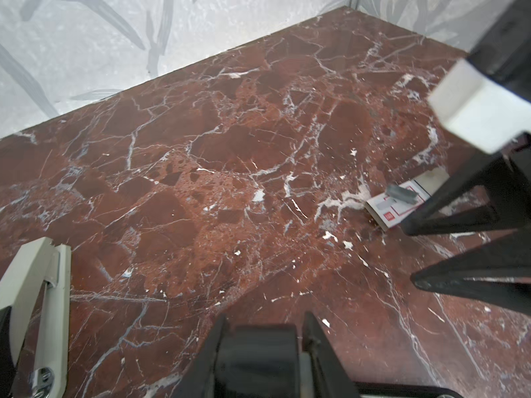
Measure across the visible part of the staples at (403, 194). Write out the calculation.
True span ≈ 3.8 cm
Endpoints: (386, 188), (417, 200)
Apparent span = sqrt((417 - 386)^2 + (200 - 188)^2) = 33 px
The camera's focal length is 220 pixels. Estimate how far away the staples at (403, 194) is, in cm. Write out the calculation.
Depth = focal length * true span / apparent span = 220 * 3.8 / 33 = 25.3 cm
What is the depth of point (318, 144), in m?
0.348
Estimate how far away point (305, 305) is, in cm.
22.5
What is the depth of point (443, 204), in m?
0.166
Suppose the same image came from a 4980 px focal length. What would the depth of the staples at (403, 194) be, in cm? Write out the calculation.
Depth = focal length * true span / apparent span = 4980 * 3.8 / 33 = 573.5 cm
